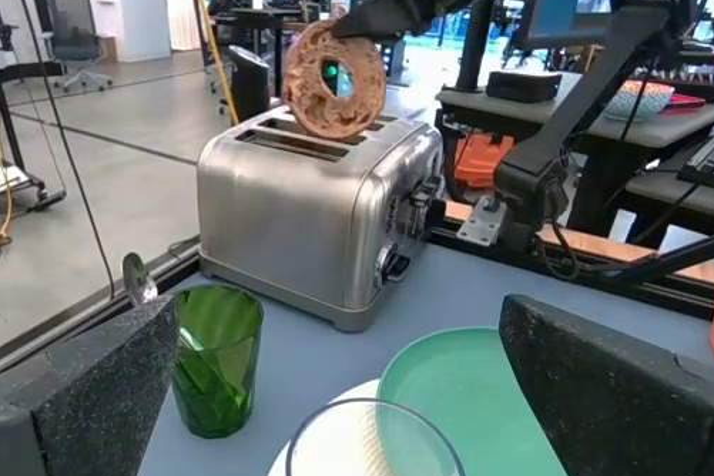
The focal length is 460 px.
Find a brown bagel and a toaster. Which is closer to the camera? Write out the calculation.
Brown bagel: at (334, 117), depth ≈ 43.9 cm
Toaster: at (321, 208), depth ≈ 49.9 cm
Depths: 43.9 < 49.9
Closer: brown bagel
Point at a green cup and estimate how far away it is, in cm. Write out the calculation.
Position in the image: (220, 311)
Edges: (216, 438), (219, 285)
Size in pixels = √((219 - 216)² + (438 - 285)²) = 153 px
Actual size ≈ 13.6 cm
Distance = focal length × actual size / size in pixels = 460 × 13.6 / 153 = 40.9 cm
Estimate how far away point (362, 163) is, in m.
0.511
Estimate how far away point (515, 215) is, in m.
0.678
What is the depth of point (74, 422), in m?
0.068
